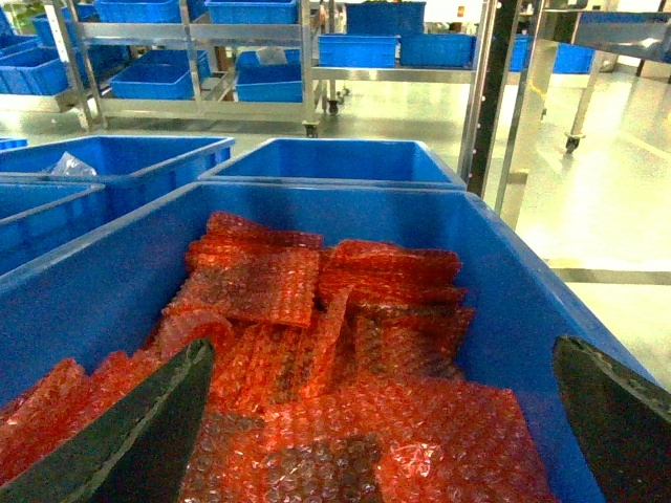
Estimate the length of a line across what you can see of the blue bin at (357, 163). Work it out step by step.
Physical size: about 33.9 cm
Endpoints: (233, 159), (446, 166)
Apparent size = sqrt((446 - 233)^2 + (166 - 159)^2) = 213 px
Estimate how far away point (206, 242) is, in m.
0.47
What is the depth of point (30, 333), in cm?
26.1
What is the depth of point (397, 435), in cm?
23.3
